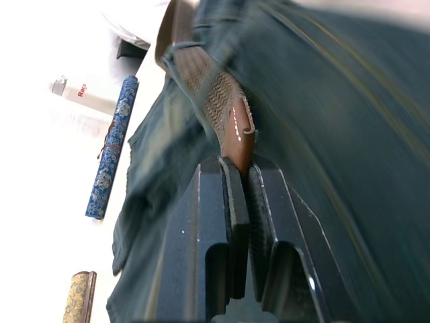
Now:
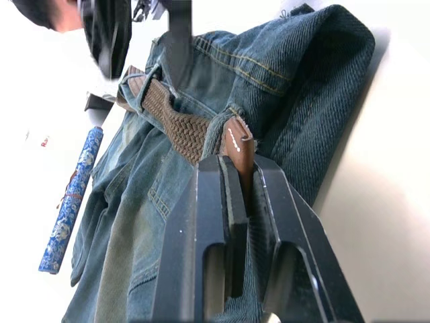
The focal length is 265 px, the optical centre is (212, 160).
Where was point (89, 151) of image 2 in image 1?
[125, 102]
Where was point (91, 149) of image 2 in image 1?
[127, 99]
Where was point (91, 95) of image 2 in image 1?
[122, 41]
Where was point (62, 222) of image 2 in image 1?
[104, 172]
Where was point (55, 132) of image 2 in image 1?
[90, 81]
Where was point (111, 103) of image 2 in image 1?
[144, 50]
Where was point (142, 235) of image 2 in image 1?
hidden
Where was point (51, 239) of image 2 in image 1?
[95, 187]
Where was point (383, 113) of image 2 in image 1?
out of view
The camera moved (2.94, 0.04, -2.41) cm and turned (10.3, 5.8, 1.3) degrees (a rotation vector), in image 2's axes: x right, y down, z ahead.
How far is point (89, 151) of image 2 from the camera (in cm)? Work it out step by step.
Match in image 1: (125, 102)
Lens distortion: small
Without the rotation = (125, 102) rotated by (-10.3, -5.8, -1.3) degrees = (96, 152)
Parallax in x = 96 - 89 = 7 px, too small to triangulate
Depth by eye ≈ 72.5 cm
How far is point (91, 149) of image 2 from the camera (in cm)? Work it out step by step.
Match in image 1: (127, 99)
Lens distortion: small
Without the rotation = (127, 99) rotated by (-10.3, -5.8, -1.3) degrees = (98, 149)
Parallax in x = 98 - 91 = 7 px, too small to triangulate
Depth by eye ≈ 73.0 cm
